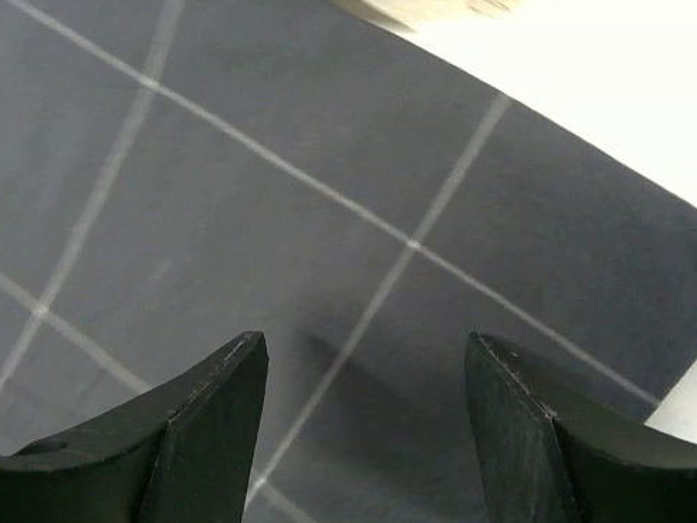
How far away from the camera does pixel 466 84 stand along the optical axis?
0.141 meters

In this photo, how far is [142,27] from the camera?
0.560ft

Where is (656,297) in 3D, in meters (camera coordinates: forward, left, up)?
(0.133, -0.075, -0.009)

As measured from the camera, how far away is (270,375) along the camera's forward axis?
16.8cm

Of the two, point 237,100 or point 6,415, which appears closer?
point 237,100

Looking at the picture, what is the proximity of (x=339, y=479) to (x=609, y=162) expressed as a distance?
11.3cm

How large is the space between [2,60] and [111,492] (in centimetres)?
18.1

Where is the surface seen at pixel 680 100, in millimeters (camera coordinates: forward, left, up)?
(134, -81, 39)

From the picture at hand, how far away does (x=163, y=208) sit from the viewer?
0.575 ft

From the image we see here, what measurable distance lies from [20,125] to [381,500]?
168 millimetres

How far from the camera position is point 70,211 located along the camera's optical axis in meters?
0.186

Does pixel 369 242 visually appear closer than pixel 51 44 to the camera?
Yes

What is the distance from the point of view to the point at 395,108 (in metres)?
0.148

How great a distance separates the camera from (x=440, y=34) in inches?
5.89

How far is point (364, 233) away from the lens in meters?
0.156

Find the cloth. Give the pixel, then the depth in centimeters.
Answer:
(270,141), 16.2 centimeters

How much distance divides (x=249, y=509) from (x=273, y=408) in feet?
0.109

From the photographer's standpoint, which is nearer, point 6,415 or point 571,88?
point 571,88
